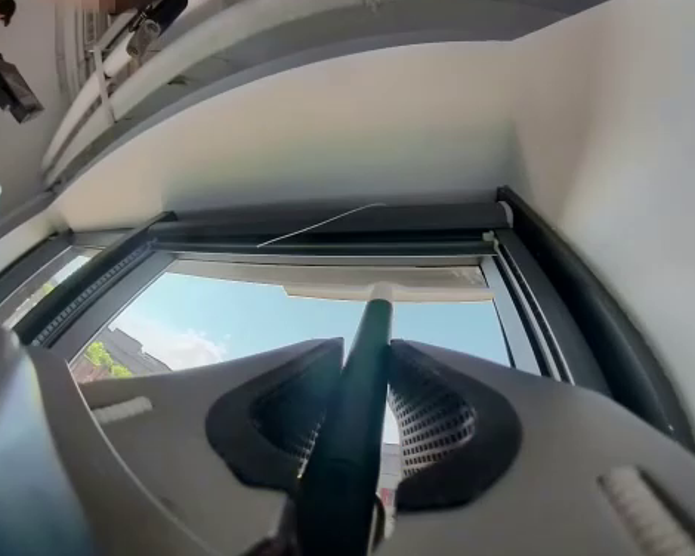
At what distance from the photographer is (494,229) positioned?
10.54 inches

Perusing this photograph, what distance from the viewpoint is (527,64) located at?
0.14 m

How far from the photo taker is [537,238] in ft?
0.70

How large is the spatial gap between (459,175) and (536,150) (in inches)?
5.55

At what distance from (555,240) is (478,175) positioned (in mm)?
187

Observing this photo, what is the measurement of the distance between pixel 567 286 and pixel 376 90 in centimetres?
36.0

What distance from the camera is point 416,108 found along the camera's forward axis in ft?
0.89

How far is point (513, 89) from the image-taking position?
199mm

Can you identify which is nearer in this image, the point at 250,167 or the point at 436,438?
the point at 436,438

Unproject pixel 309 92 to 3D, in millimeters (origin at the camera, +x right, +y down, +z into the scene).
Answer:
(-70, -297, 290)

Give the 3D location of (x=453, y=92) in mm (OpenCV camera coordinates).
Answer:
(153, -269, 237)

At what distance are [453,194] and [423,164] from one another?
76mm

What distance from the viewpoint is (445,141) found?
29.1 centimetres

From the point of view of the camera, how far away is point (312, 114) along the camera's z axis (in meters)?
0.32

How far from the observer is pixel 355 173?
37.0cm

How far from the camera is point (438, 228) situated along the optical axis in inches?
11.57

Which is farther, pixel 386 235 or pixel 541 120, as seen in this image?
pixel 386 235

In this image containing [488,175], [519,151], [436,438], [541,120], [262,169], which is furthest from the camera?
[262,169]

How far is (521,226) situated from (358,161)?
0.915 feet

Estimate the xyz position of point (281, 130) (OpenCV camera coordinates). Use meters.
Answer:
(-0.125, -0.259, 0.347)

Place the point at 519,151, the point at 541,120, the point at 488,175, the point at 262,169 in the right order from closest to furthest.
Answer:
the point at 541,120
the point at 519,151
the point at 488,175
the point at 262,169

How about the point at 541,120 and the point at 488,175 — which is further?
the point at 488,175

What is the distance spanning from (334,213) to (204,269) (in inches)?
14.40
